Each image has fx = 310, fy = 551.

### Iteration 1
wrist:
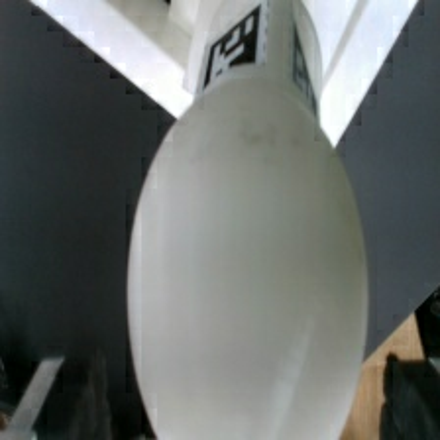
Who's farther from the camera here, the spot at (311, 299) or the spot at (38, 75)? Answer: the spot at (38, 75)

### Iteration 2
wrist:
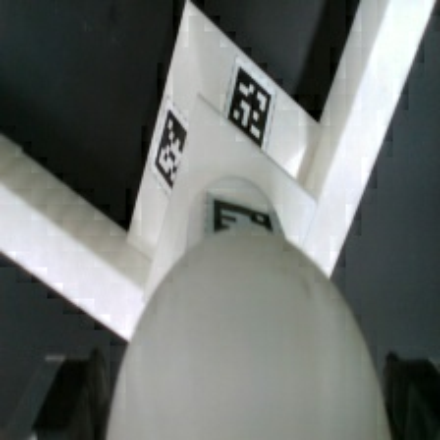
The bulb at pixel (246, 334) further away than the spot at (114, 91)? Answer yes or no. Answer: no
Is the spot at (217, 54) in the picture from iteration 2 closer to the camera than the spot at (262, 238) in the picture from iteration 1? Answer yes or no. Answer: no
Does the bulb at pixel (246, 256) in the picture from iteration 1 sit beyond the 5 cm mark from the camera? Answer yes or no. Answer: yes

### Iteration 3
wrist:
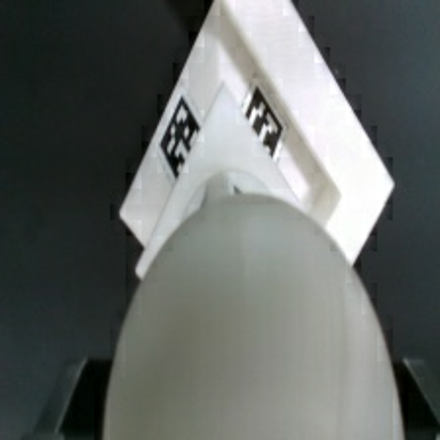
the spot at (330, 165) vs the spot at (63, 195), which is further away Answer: the spot at (63, 195)
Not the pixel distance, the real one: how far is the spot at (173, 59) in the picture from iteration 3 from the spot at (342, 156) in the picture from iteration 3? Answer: 9.7 cm
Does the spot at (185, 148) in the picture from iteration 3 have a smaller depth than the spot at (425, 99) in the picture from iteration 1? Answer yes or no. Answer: yes
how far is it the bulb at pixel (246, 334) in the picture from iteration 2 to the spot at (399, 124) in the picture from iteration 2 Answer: 17.7 cm
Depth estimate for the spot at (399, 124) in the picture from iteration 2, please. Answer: 19.2 cm
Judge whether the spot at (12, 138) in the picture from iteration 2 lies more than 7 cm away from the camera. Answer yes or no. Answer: yes
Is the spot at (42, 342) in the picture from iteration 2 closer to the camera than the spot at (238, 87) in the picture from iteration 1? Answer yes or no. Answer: no
